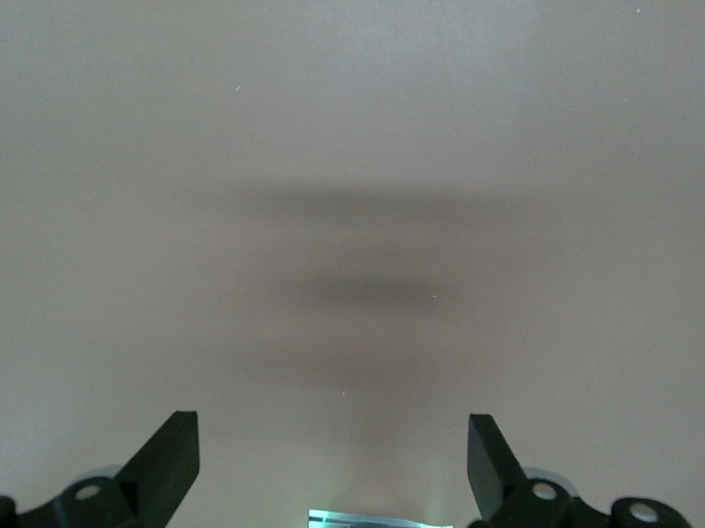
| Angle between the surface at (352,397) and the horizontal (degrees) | 0 |
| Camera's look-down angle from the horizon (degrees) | 69 |
